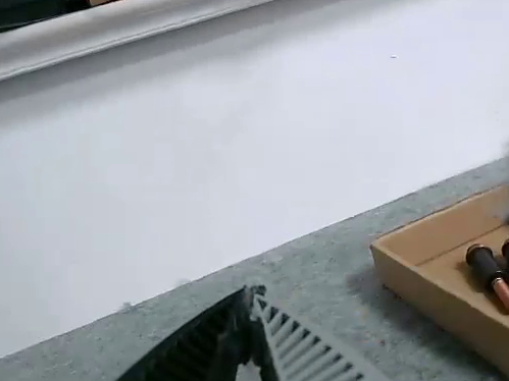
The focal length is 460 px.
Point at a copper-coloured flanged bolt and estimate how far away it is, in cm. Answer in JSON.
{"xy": [479, 258], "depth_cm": 36.1}
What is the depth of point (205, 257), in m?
0.494
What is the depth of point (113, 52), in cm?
39.9
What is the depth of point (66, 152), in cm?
41.9
